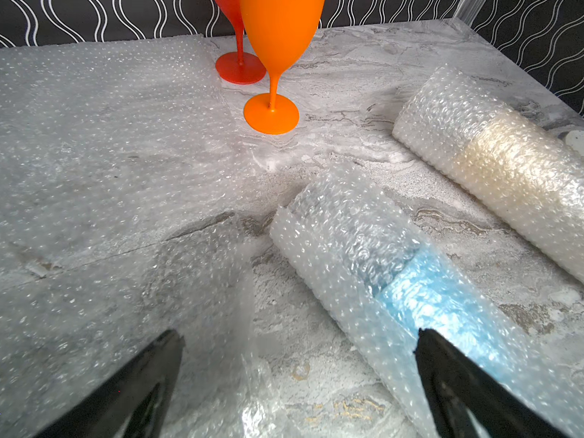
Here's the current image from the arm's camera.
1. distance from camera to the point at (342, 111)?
35.2cm
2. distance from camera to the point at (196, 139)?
29.4cm
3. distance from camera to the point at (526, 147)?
25.0cm
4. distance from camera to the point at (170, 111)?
30.9cm
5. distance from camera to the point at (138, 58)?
34.7cm
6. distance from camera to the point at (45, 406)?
17.6cm
